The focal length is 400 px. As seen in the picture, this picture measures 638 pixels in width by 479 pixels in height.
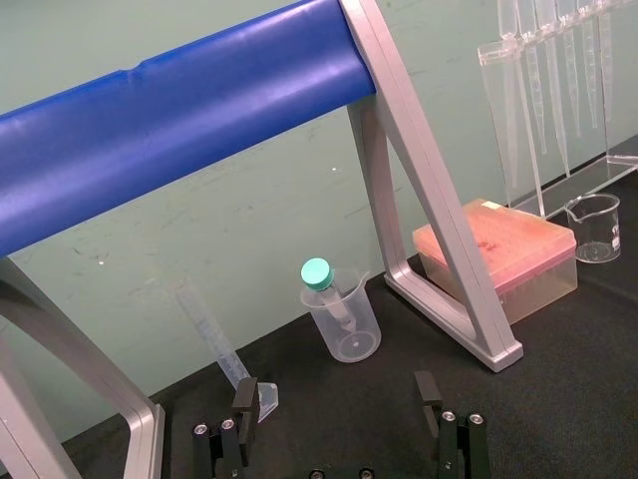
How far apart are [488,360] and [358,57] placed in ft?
0.716

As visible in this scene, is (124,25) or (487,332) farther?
(124,25)

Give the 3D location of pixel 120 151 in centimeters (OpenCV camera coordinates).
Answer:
(-11.8, -5.2, 23.0)

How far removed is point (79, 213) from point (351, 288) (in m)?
0.205

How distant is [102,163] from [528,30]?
11.40 inches

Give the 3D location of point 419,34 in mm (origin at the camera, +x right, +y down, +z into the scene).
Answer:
(157, -334, 639)

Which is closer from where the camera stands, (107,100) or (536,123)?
(107,100)

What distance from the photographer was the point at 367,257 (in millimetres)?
753

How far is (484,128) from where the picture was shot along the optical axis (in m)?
0.731

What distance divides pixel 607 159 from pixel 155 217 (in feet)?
1.948

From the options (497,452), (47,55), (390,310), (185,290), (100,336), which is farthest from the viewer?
(100,336)

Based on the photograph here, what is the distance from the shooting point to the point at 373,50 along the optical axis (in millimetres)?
238

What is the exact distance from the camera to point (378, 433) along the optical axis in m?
0.270

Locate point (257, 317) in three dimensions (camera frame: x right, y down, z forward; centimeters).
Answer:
(-12.1, 14.6, 73.9)

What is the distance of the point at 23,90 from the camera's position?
0.529 metres

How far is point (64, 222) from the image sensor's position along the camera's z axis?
0.232m

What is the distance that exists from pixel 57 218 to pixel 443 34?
63.7cm

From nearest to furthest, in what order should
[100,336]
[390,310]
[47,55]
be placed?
[390,310]
[47,55]
[100,336]

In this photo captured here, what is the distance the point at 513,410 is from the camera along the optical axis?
24.1 cm

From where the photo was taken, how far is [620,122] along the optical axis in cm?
82.1

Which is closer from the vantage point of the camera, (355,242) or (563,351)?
(563,351)

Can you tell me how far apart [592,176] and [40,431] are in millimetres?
458

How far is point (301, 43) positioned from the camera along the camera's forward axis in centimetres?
24.0
